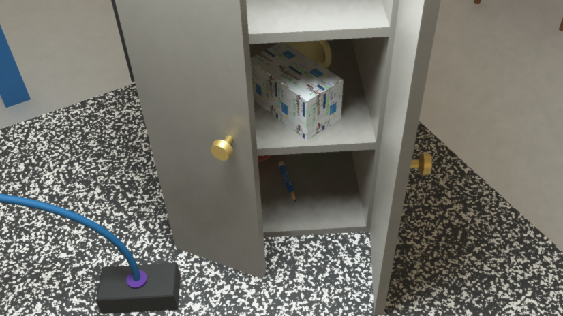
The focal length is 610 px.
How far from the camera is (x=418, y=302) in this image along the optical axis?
3.029ft

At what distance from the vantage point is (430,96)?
2293 millimetres

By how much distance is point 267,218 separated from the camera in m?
1.025

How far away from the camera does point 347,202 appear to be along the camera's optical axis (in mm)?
1045

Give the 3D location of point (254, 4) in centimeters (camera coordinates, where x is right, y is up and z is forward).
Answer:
(-3.4, 19.5, 77.7)

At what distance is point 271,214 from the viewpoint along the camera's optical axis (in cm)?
103.2

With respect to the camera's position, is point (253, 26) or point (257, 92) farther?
point (257, 92)

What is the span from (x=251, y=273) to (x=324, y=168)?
9.85 inches

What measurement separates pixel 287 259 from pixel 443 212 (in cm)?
28.1

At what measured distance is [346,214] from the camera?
1028 mm

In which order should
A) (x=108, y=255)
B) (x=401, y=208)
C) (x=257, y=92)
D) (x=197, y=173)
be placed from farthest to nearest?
(x=108, y=255) → (x=257, y=92) → (x=197, y=173) → (x=401, y=208)

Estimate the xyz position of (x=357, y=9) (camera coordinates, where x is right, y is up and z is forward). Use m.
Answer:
(0.095, 0.186, 0.764)

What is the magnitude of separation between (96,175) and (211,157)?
413mm

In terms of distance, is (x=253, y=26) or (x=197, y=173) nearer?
(x=253, y=26)

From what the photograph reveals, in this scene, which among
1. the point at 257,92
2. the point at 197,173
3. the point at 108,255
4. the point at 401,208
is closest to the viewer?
the point at 401,208

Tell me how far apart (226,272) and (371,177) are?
27.3 centimetres

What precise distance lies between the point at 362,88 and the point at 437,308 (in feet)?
1.158

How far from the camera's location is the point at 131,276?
0.913 m

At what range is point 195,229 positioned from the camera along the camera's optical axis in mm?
934

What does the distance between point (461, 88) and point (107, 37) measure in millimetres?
1480

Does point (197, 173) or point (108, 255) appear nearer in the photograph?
point (197, 173)

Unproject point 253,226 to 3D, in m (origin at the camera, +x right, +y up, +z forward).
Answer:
(-0.039, -0.097, 0.865)

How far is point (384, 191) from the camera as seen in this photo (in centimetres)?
81.4
